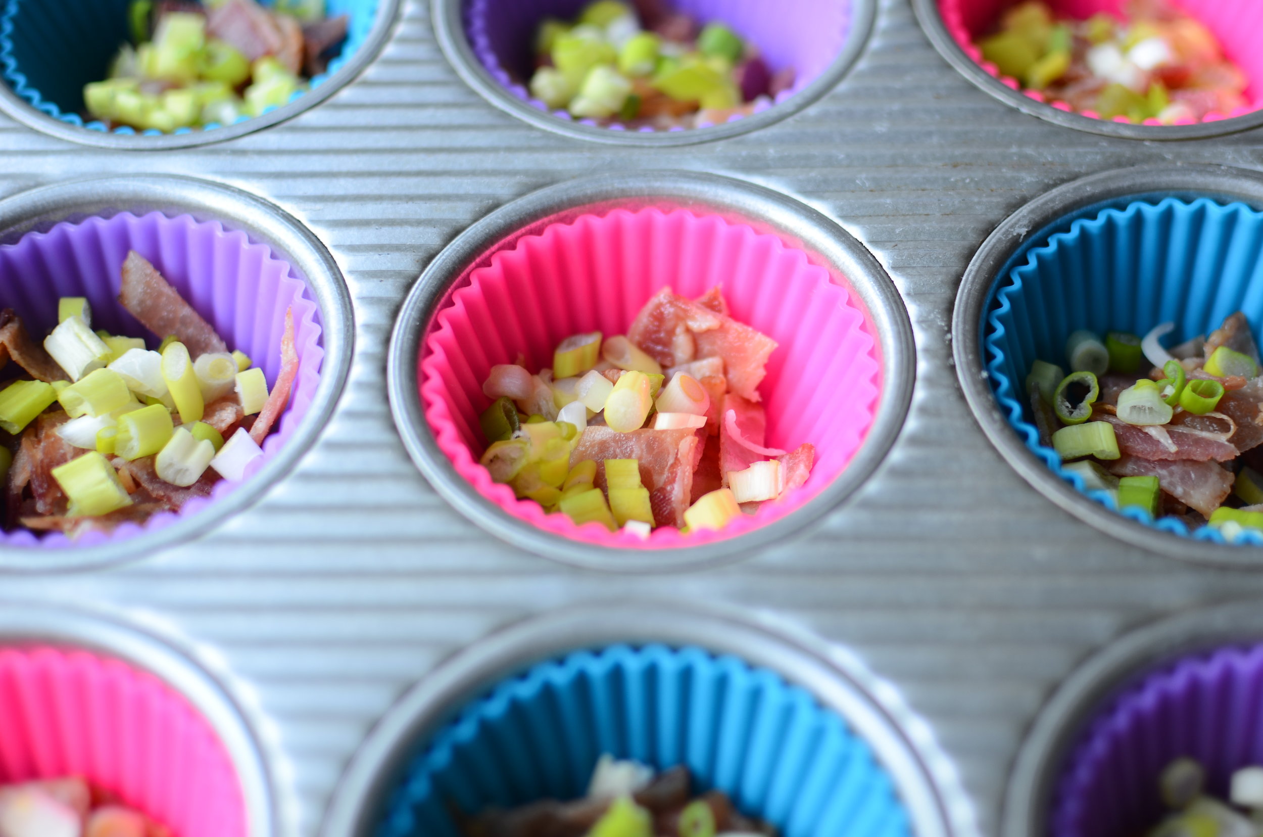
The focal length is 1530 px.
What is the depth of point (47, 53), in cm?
27.2
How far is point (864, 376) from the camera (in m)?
0.223
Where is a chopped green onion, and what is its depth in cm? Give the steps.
Pixel: (183, 383)
Edge pixels: (168, 345), (200, 420)
Size in the image = sqrt((200 - 168)**2 + (420 - 345)**2) = 82 px
Real size ~ 1.2 cm
Depth = focal length * real size / size in the image = 1530 * 1.2 / 82 = 22.4 cm
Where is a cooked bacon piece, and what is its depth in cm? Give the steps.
Pixel: (281, 383)
Edge pixels: (260, 444), (292, 308)
Size in the image = sqrt((292 - 260)**2 + (444 - 308)**2) = 140 px
Real size ~ 2.1 cm
Depth = focal length * real size / size in the image = 1530 * 2.1 / 140 = 22.9 cm
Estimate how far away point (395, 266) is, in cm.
22.8
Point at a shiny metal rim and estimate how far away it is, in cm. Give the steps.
Pixel: (640, 195)
Edge pixels: (387, 377), (910, 324)
Size in the image = sqrt((910 - 387)**2 + (377 - 324)**2) = 526 px
Real size ~ 7.7 cm
Depth = focal length * real size / size in the image = 1530 * 7.7 / 526 = 22.4 cm
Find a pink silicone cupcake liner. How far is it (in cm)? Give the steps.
Pixel: (612, 298)
Edge pixels: (430, 333), (877, 348)
Size in the image = sqrt((877 - 430)**2 + (348 - 333)**2) = 447 px
Real size ~ 6.9 cm
Depth = focal length * real size / size in the image = 1530 * 6.9 / 447 = 23.6 cm
